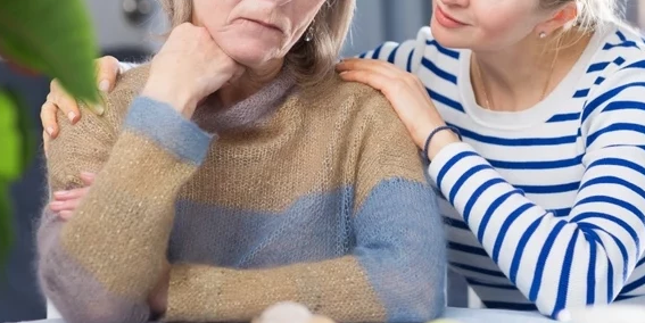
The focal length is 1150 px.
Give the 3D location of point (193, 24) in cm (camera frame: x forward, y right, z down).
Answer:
(160, -18, -19)

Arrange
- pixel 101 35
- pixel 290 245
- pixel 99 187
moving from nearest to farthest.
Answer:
pixel 99 187 → pixel 290 245 → pixel 101 35

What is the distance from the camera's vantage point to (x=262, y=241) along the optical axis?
1.50 metres

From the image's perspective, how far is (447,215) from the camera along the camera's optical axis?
1.72 m

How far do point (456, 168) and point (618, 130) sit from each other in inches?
9.0

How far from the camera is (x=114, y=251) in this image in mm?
1250

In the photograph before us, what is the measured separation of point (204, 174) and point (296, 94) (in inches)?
6.9

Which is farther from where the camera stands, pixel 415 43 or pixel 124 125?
pixel 415 43

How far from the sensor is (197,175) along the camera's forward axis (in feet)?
4.92

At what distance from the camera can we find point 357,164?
154 centimetres

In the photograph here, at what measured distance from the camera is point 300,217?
1499 millimetres

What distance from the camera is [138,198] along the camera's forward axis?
1258 millimetres

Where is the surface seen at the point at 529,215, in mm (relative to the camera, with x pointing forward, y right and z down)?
(1462, 266, 70)

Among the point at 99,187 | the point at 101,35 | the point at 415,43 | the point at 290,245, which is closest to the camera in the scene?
the point at 99,187

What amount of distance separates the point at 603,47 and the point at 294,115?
0.51 m

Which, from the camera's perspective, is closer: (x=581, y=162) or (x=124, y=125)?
(x=124, y=125)

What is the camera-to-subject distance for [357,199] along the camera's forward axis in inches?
59.6

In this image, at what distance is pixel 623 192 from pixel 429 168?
0.86ft

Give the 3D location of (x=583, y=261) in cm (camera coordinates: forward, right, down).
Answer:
(140, 32, 12)

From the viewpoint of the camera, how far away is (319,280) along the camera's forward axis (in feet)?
4.24

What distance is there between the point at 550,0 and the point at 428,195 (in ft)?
1.47

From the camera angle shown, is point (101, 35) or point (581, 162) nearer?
point (581, 162)

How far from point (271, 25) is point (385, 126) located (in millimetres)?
204
